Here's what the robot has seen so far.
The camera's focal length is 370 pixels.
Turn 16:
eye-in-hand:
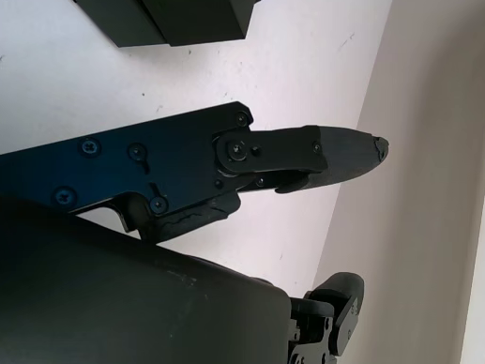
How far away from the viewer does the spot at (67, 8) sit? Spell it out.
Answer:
Eighteen centimetres.
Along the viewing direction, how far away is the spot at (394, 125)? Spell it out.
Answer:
Seventy-seven centimetres.
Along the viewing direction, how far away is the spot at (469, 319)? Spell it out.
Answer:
Fifty-six centimetres.
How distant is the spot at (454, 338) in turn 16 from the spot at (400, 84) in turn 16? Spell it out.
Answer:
Fifty-two centimetres.
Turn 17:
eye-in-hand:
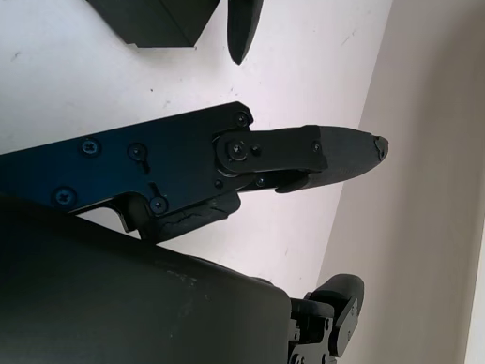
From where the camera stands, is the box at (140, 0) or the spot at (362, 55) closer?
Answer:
The box at (140, 0).
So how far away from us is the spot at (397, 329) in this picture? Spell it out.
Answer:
Sixty-eight centimetres.
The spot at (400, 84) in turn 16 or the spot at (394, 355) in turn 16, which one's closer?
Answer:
The spot at (394, 355) in turn 16.
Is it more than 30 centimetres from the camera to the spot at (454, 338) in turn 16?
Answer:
Yes.
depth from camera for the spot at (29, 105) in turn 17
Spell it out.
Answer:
Seventeen centimetres.
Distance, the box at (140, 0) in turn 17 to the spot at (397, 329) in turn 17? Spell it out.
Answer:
Seventy-one centimetres.
